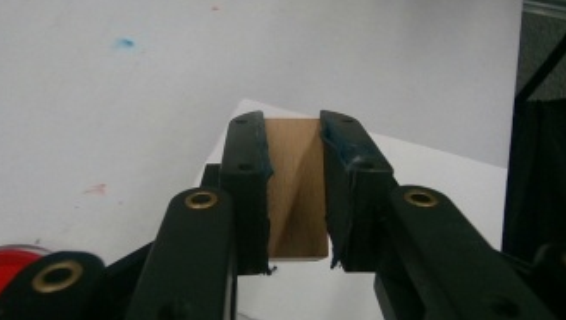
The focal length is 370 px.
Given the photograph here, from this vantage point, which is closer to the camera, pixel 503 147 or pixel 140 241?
pixel 140 241

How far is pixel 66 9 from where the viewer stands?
0.241 m

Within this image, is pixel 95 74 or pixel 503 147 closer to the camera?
pixel 503 147

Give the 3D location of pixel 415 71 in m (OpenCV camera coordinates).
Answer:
(0.076, -0.051, 0.217)

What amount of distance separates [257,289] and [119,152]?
0.103 metres

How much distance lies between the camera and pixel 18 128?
0.204m

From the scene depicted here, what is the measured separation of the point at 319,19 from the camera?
234 millimetres

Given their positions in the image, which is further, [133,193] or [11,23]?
[11,23]

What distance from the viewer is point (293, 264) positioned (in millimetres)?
172

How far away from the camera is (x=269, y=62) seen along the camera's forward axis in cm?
22.0

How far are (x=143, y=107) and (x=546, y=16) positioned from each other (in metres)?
1.298

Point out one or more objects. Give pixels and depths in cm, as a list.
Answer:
- paper sheet (442, 176): 19.1 cm

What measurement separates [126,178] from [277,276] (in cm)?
9.3

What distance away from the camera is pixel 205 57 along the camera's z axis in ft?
0.731

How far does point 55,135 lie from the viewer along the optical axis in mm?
202

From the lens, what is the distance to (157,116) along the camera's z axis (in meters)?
0.206

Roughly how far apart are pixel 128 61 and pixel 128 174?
0.075m

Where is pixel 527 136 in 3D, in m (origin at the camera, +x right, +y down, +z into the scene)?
(0.188, -0.018, 0.292)
